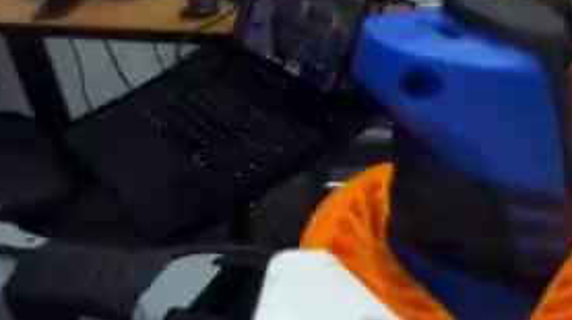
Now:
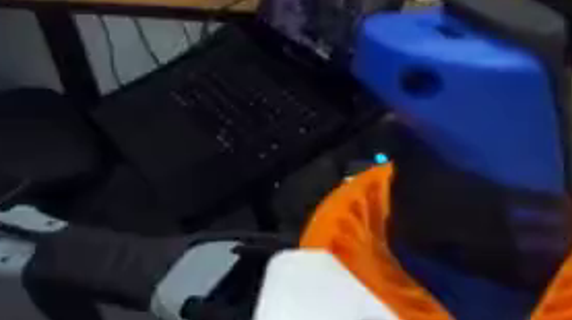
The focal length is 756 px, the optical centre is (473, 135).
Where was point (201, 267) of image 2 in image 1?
[183, 279]
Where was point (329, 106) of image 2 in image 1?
[305, 125]
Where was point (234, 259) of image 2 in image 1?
[215, 270]
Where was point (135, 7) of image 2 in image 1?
[107, 30]
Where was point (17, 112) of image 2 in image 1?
out of view
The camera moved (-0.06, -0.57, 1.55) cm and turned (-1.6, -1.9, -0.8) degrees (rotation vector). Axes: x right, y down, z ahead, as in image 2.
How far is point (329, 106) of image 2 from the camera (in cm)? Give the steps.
Match in image 1: (305, 125)
Lens distortion: small
Without the rotation = (305, 125) rotated by (1.6, 1.9, 0.8) degrees = (331, 102)
Parallax in y = 102 - 106 = -4 px, too small to triangulate
Estimated depth ≈ 95.7 cm
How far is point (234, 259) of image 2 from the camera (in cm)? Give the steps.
Match in image 1: (215, 270)
Lens distortion: small
Without the rotation = (215, 270) rotated by (1.6, 1.9, 0.8) degrees = (242, 244)
Parallax in y = 244 - 259 = -15 px
Pixels from centre = 244 - 135 = 109 px
Depth = (focal length * move down - pixels from centre * move ahead) / parallax = (756 * (-0.57) - 109 * 1.55) / (-15) = (-430.92 - 168.95) / (-15) = -599.87 / (-15) = 40.0 cm
